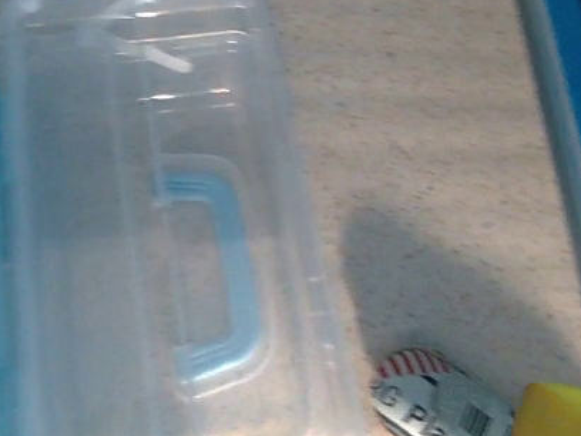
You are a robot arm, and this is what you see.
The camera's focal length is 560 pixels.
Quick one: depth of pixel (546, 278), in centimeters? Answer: 39.8cm.
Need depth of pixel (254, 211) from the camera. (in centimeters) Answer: 37.2cm.
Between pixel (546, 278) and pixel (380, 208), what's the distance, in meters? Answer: 0.121m.
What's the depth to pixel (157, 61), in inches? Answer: 15.5in.
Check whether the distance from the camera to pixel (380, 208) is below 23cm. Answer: No.
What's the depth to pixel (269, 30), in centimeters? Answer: 41.9cm.
